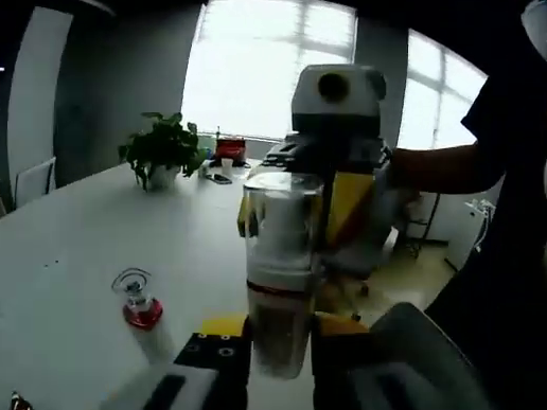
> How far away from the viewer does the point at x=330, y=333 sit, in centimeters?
It's roughly 8.6 centimeters from the lens.
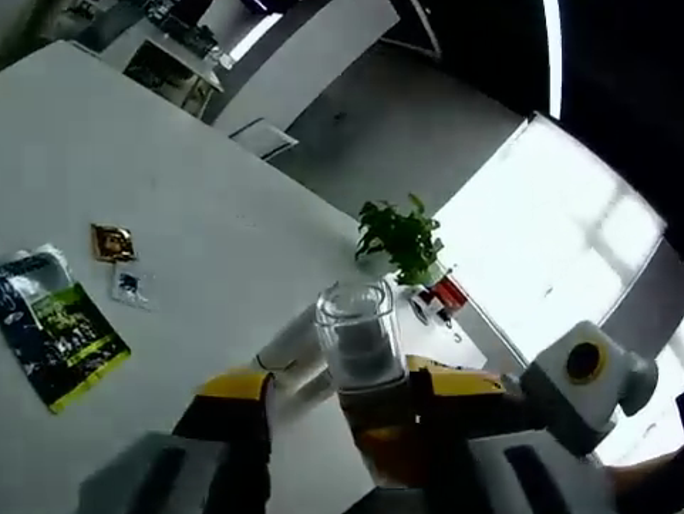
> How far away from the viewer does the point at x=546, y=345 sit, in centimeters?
It's roughly 195.2 centimeters from the lens.
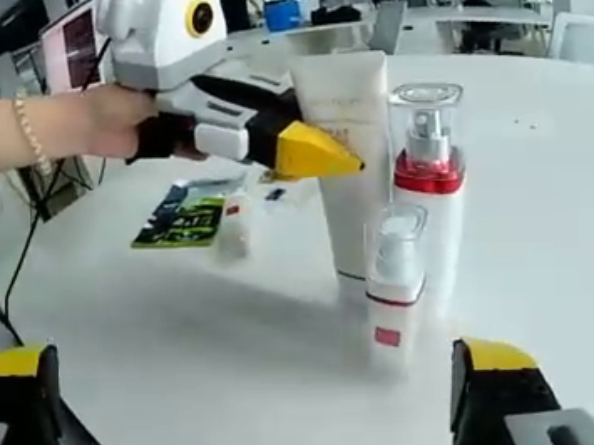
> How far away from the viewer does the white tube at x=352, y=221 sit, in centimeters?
It's roughly 23.0 centimeters from the lens.
